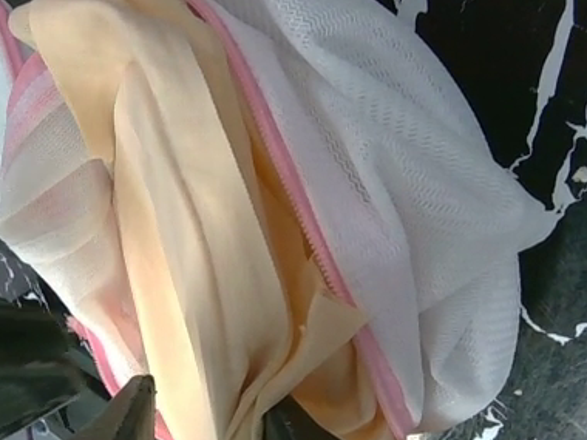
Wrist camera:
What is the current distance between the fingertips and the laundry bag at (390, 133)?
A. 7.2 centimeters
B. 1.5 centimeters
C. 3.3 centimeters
A.
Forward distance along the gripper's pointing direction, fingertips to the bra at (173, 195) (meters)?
0.012 meters
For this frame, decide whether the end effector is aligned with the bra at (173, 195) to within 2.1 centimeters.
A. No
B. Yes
A.
